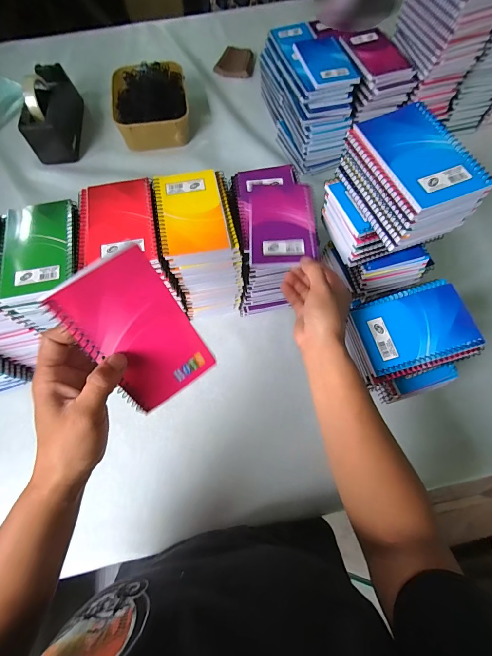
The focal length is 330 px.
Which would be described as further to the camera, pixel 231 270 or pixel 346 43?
pixel 346 43

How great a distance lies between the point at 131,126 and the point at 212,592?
0.782 metres

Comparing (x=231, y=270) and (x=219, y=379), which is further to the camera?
(x=219, y=379)

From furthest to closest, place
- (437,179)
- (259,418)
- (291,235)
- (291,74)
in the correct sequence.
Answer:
(291,74), (259,418), (291,235), (437,179)

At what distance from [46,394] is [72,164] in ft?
2.255

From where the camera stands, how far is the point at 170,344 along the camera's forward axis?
28.7 centimetres

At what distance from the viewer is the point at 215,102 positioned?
78.9 centimetres

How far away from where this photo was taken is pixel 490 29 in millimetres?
531

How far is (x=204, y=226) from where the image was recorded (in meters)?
0.406

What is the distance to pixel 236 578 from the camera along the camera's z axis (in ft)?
0.844

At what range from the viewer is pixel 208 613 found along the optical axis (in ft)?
0.745

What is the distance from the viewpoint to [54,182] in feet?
2.375

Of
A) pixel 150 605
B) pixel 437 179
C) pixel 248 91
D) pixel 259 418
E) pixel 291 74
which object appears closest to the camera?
pixel 150 605

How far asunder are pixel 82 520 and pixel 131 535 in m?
0.072

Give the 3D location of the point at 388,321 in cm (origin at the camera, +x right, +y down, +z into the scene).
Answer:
(17.0, -0.7, 38.9)

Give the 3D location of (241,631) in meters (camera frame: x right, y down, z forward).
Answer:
(-0.003, 0.199, 0.214)

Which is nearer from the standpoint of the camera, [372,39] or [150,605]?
[150,605]

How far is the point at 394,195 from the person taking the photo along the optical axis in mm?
324

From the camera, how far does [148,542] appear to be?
0.457m

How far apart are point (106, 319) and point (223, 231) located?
0.202m

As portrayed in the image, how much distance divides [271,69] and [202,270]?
1.790 ft

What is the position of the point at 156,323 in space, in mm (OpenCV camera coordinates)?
(-76, -3, 276)

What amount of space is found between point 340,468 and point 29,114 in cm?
83.8
